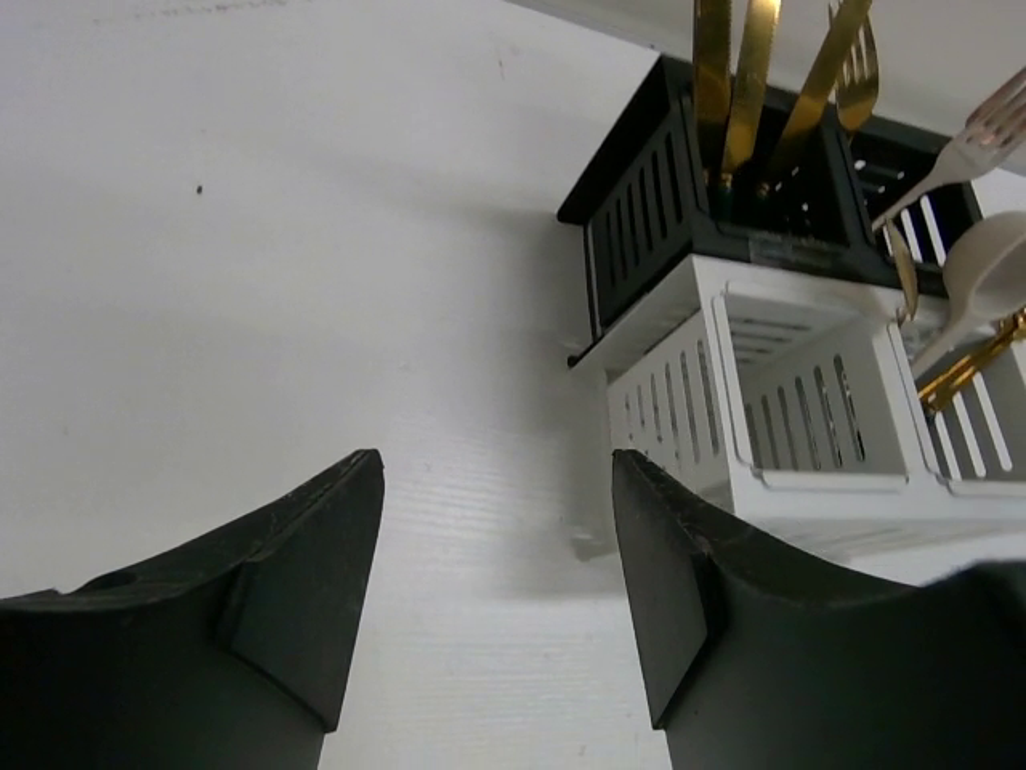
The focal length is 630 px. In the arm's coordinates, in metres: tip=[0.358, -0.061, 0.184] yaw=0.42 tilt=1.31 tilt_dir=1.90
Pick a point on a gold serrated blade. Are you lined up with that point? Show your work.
Gold serrated blade: pixel (710, 48)
Going straight down, the gripper lands at: (391, 563)
Gap right in the picture ≈ 0.101 m
Gap up in the picture ≈ 0.199 m
Picture right, in the arm's axes = (cos(yaw), sin(yaw)) = (cos(0.42), sin(0.42)) = (0.913, 0.408)
Picture up, in the arm's axes = (-sin(yaw), cos(yaw)) = (-0.408, 0.913)
Move = gap right × picture right + gap up × picture up = 0.101 × (0.913, 0.408) + 0.199 × (-0.408, 0.913) = (0.011, 0.223) m
Target = tip + move = (0.358, -0.061) + (0.011, 0.223) = (0.369, 0.162) m
Length of the move = √(0.011² + 0.223²) = 0.223 m
Lined up (within 0.02 m)? 0.223 ≥ 0.02, so no
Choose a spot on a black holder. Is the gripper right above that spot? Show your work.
Black holder: pixel (638, 201)
Going straight down, the gripper lands at: (391, 563)
Gap right in the picture ≈ 0.101 m
Gap up in the picture ≈ 0.172 m
Picture right, in the arm's axes = (cos(yaw), sin(yaw)) = (cos(0.42), sin(0.42)) = (0.913, 0.408)
Picture up, in the arm's axes = (-sin(yaw), cos(yaw)) = (-0.408, 0.913)
Move = gap right × picture right + gap up × picture up = 0.101 × (0.913, 0.408) + 0.172 × (-0.408, 0.913) = (0.022, 0.198) m
Target = tip + move = (0.358, -0.061) + (0.022, 0.198) = (0.380, 0.137) m
Length of the move = √(0.022² + 0.198²) = 0.199 m
Lined up (within 0.02 m)? 0.199 ≥ 0.02, so no
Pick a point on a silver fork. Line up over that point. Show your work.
Silver fork: pixel (996, 129)
Going straight down, the gripper lands at: (391, 563)
Gap right in the picture ≈ 0.270 m
Gap up in the picture ≈ 0.205 m
Picture right, in the arm's axes = (cos(yaw), sin(yaw)) = (cos(0.42), sin(0.42)) = (0.913, 0.408)
Picture up, in the arm's axes = (-sin(yaw), cos(yaw)) = (-0.408, 0.913)
Move = gap right × picture right + gap up × picture up = 0.270 × (0.913, 0.408) + 0.205 × (-0.408, 0.913) = (0.163, 0.297) m
Target = tip + move = (0.358, -0.061) + (0.163, 0.297) = (0.521, 0.236) m
Length of the move = √(0.163² + 0.297²) = 0.339 m
Lined up before moving (within 0.02 m)? 0.339 ≥ 0.02, so no
